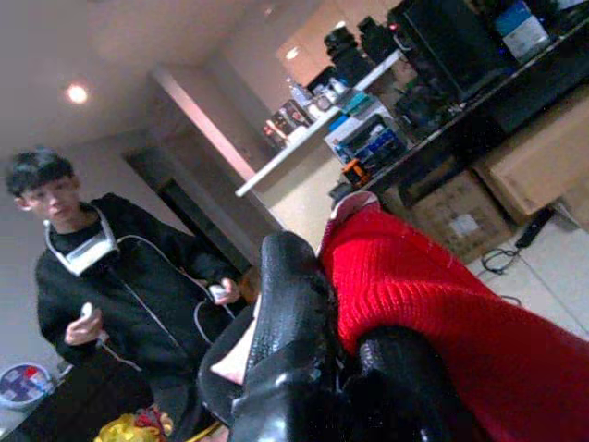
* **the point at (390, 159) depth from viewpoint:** 1.34 m
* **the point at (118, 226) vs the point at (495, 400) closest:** the point at (495, 400)
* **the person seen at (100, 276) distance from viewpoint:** 1.13 m
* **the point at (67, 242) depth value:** 1.12 m
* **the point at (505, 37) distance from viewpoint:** 1.23 m
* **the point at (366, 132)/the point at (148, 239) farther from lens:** the point at (366, 132)
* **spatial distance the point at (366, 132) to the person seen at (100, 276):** 1.13 m
